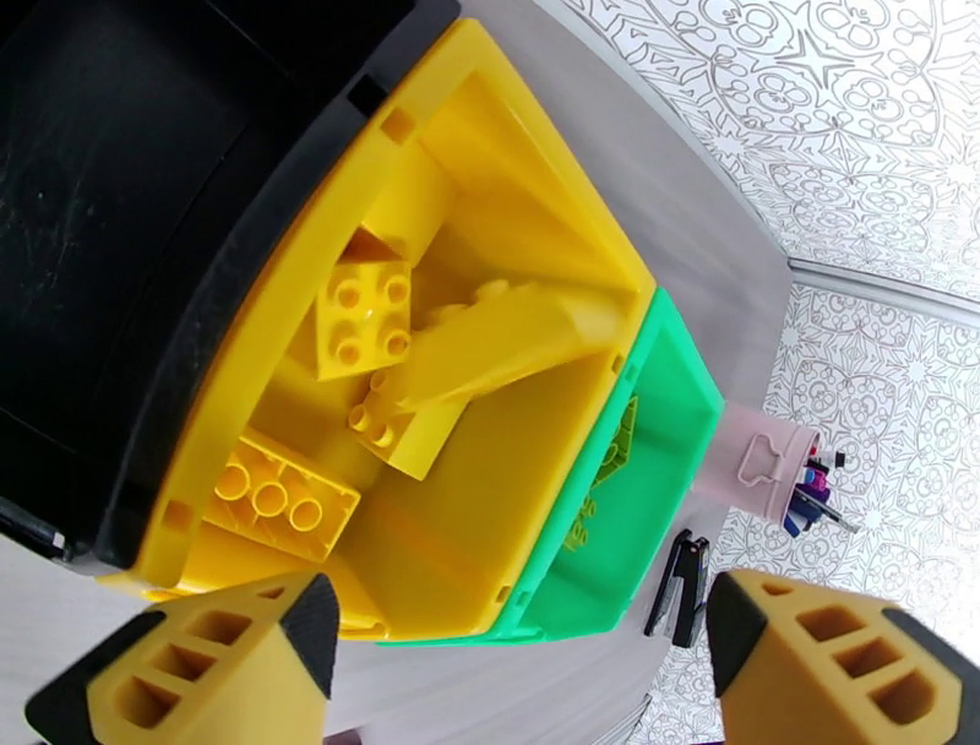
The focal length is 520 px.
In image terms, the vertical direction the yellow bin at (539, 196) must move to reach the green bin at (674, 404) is down.
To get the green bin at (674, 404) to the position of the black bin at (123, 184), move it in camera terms 19.9 centimetres left, 7.4 centimetres up and 14.2 centimetres back.
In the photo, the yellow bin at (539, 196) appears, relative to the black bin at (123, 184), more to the right.
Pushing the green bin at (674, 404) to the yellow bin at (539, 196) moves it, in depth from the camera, closer
